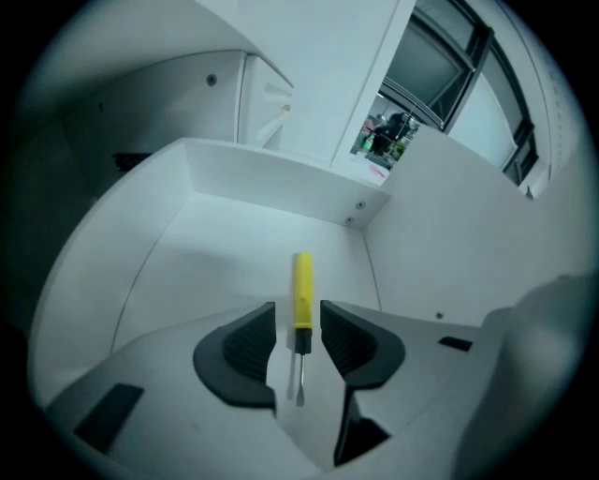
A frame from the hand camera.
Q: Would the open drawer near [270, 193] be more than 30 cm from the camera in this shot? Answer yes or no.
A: no
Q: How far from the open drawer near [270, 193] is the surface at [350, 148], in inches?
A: approximately 39.7 in
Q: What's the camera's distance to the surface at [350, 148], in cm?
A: approximately 90.1 cm
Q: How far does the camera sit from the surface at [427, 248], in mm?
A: approximately 114 mm
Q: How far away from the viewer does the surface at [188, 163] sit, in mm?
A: approximately 157 mm
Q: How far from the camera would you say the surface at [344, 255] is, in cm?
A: approximately 19.1 cm
